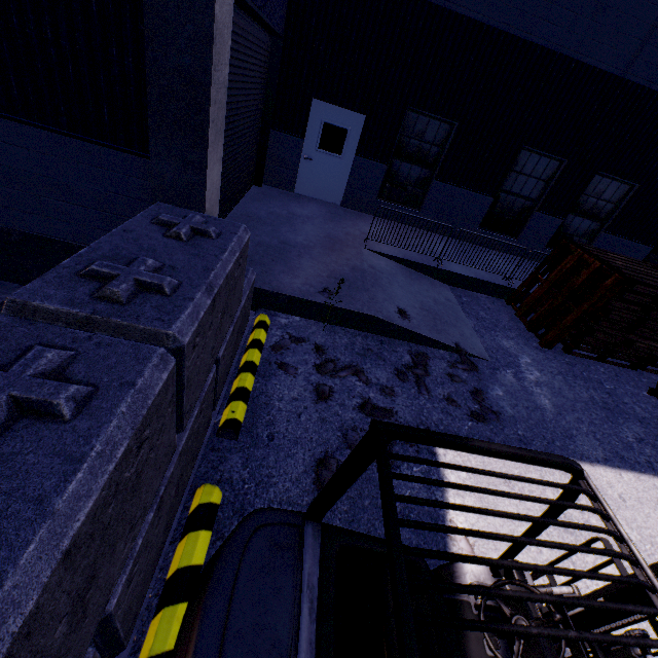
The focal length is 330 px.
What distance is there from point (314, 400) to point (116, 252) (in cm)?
275

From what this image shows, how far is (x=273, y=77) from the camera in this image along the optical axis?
822 centimetres

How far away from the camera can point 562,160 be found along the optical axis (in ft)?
31.8

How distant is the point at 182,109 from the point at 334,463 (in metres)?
4.36

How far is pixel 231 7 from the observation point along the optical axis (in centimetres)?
372

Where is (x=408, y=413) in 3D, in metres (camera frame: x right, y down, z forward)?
(1.10, 1.17, 4.53)

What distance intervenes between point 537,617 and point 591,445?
4278 mm

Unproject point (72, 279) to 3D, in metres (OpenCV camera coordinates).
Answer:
(-1.57, -0.31, 2.02)

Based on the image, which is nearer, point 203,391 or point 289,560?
point 289,560

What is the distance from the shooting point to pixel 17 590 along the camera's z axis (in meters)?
0.94

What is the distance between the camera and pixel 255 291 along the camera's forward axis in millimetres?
5383

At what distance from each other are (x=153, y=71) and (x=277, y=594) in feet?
15.9

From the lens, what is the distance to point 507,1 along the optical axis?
25.1 ft

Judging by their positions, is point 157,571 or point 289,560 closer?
point 289,560

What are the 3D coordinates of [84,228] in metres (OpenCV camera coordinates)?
(-3.57, -1.46, 4.80)

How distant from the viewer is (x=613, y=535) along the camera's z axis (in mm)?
1244

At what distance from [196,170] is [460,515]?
508cm

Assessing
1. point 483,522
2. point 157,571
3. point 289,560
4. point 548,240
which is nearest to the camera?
point 289,560

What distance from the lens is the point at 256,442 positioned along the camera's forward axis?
3.57m

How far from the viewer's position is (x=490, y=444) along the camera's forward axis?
4.55 feet

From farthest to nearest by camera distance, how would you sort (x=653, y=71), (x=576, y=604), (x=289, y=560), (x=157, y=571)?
(x=653, y=71) > (x=157, y=571) > (x=289, y=560) > (x=576, y=604)

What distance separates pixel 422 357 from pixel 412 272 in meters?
3.15
